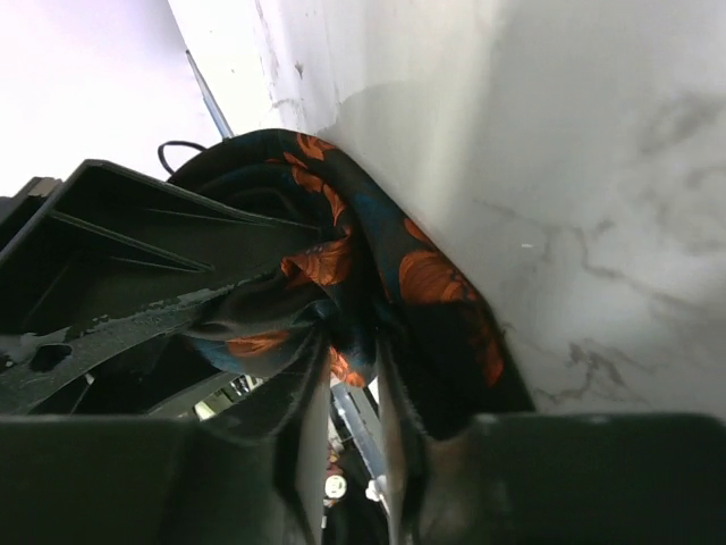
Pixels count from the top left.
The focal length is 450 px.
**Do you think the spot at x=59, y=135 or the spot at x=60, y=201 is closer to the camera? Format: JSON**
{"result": "spot at x=60, y=201"}

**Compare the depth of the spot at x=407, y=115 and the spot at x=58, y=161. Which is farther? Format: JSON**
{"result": "spot at x=58, y=161"}

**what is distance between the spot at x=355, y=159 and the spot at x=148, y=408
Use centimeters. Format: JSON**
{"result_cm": 11.1}

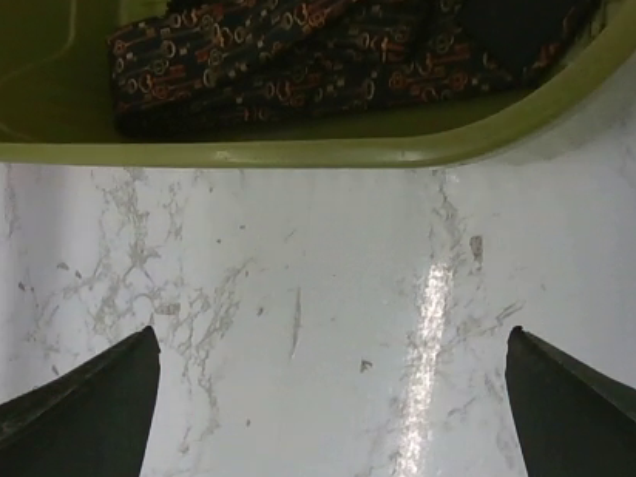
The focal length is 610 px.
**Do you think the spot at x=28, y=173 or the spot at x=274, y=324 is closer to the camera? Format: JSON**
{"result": "spot at x=274, y=324"}

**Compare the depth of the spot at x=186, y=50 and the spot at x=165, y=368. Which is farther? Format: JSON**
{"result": "spot at x=165, y=368"}

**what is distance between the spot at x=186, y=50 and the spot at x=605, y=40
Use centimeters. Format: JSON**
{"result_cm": 26.8}

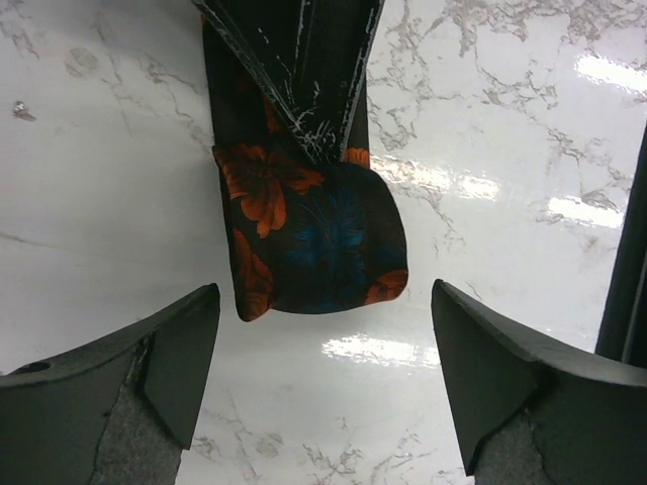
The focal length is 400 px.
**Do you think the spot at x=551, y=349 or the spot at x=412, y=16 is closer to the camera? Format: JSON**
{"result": "spot at x=551, y=349"}

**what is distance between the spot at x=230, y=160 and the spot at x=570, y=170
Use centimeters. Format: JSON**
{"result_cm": 17.5}

